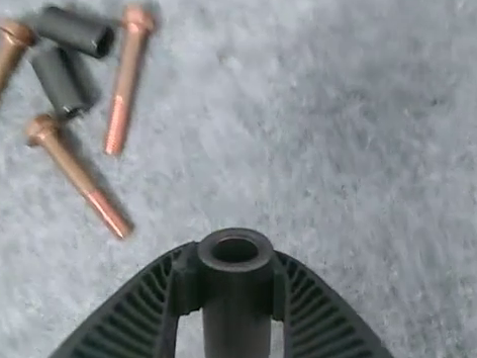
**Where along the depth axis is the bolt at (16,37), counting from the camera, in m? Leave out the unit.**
0.233

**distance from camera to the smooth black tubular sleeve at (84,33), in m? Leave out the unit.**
0.227

